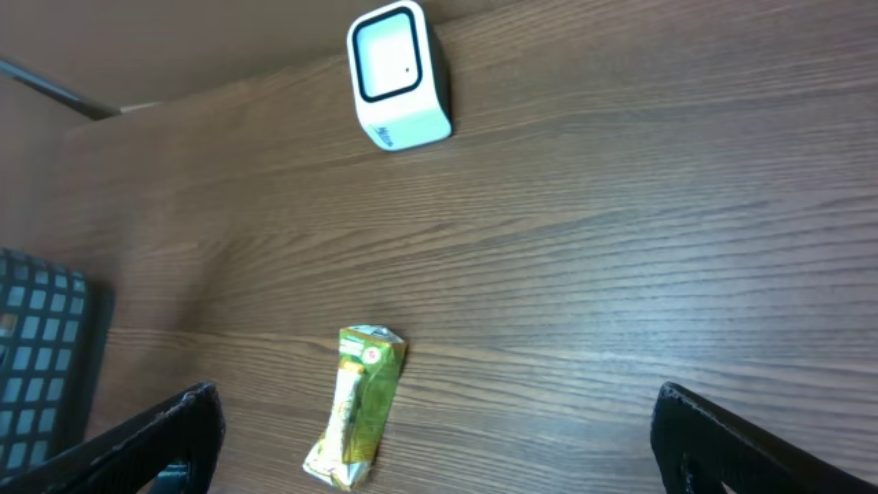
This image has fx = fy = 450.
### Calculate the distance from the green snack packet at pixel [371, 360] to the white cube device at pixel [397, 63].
28.6 centimeters

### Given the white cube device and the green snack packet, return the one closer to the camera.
the green snack packet

